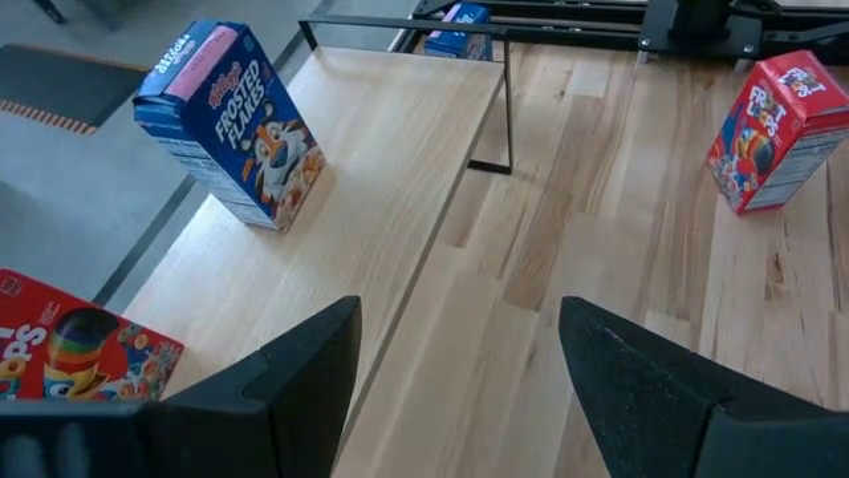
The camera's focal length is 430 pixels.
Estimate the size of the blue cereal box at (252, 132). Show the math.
True span ≈ 12.4 cm
Edges: (169, 52), (309, 187)
Apparent span = sqrt((309 - 169)^2 + (187 - 52)^2) = 194 px
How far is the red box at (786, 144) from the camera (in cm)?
34.8
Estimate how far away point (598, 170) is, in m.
0.47
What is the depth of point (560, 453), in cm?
34.1
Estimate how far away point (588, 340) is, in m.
0.09
